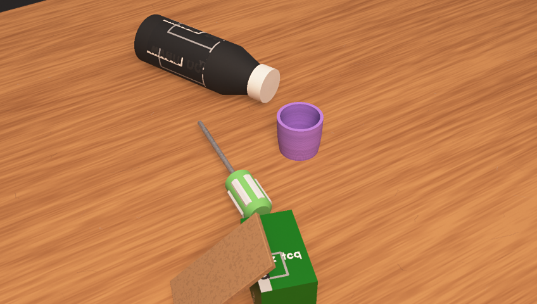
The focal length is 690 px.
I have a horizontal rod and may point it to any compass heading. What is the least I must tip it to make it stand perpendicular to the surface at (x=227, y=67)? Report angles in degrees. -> 41°
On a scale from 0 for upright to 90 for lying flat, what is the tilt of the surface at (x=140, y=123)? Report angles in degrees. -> 90°
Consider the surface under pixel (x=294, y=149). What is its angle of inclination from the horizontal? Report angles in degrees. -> 85°
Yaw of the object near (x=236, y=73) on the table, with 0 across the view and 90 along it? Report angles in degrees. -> 34°
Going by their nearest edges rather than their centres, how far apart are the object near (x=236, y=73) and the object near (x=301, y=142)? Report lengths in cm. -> 3.3 cm
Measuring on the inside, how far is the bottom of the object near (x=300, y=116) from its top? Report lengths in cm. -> 3.0 cm
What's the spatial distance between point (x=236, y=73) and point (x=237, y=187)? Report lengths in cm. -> 12.1 cm
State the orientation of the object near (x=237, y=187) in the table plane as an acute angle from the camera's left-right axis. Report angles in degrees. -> 64°
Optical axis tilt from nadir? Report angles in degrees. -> 48°
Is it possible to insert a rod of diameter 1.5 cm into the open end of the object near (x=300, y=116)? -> yes
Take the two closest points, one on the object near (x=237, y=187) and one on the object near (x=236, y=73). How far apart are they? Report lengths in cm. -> 3.9 cm
